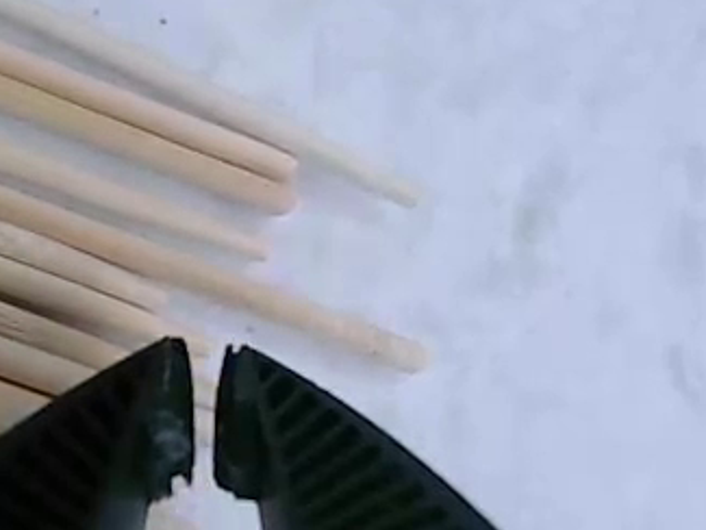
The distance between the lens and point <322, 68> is 0.190 m.
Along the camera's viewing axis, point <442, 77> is 0.201 m out.
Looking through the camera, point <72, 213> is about 0.167 m away.
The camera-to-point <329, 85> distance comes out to 0.190 m.
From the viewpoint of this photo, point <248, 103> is 0.178 m away.
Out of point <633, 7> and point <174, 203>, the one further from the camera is point <633, 7>.
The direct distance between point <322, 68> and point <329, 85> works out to 0.004 m.
